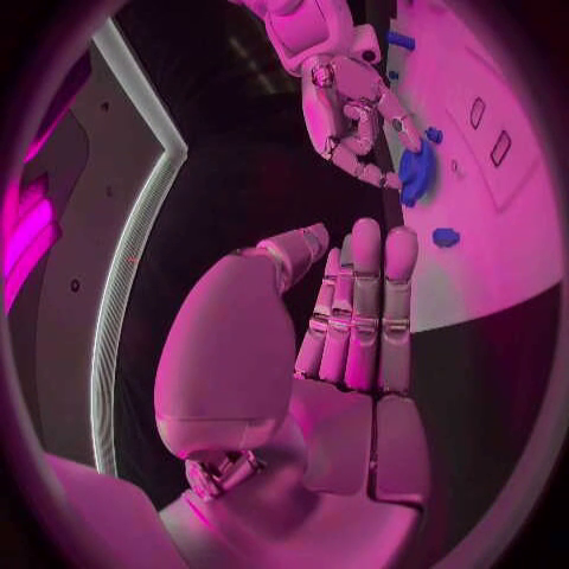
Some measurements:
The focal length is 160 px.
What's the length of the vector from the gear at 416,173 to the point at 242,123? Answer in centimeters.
Around 153.3 cm.

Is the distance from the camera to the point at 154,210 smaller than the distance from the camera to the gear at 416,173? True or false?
False.

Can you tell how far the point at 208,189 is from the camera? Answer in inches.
Around 40.3 in.

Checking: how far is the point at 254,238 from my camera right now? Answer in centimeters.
Around 78.0 cm.

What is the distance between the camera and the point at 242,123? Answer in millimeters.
Around 1139 mm.

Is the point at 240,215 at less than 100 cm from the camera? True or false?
True.

